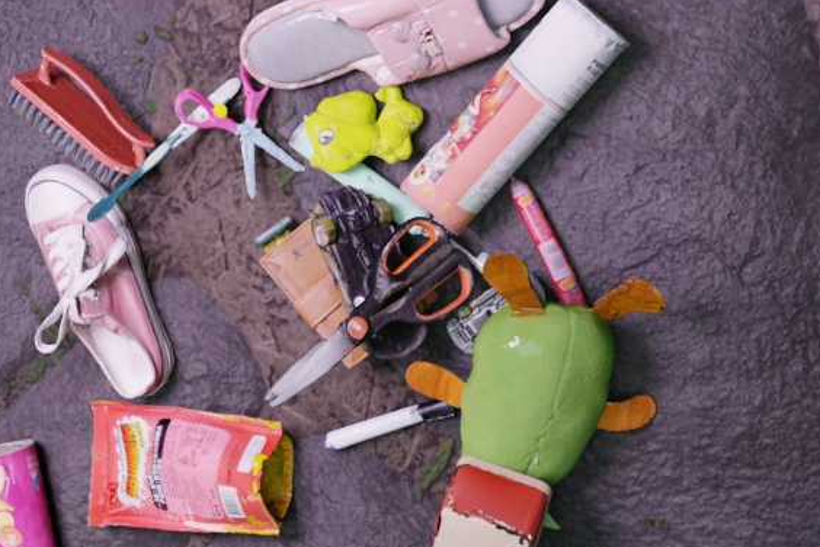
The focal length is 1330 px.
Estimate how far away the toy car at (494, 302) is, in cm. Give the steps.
Edges: (451, 341), (536, 279)
True size across the view ~ 9.3 cm
Apparent size = sqrt((536 - 451)**2 + (341 - 279)**2) = 105 px
Depth = focal length * true size / apparent size = 1330 * 9.3 / 105 = 117.8 cm
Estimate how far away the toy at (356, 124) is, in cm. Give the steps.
Edges: (305, 134), (425, 114)
True size across the view ~ 10.7 cm
Apparent size = sqrt((425 - 305)**2 + (134 - 114)**2) = 122 px
Depth = focal length * true size / apparent size = 1330 * 10.7 / 122 = 116.6 cm
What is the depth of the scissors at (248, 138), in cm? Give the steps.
Edges: (191, 89), (251, 198)
True size across the view ~ 11.4 cm
Apparent size = sqrt((251 - 191)**2 + (198 - 89)**2) = 124 px
Depth = focal length * true size / apparent size = 1330 * 11.4 / 124 = 122.3 cm
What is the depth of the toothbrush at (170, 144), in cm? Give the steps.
Edges: (87, 217), (241, 82)
True size across the view ~ 18.8 cm
Apparent size = sqrt((241 - 87)**2 + (217 - 82)**2) = 205 px
Depth = focal length * true size / apparent size = 1330 * 18.8 / 205 = 122.0 cm
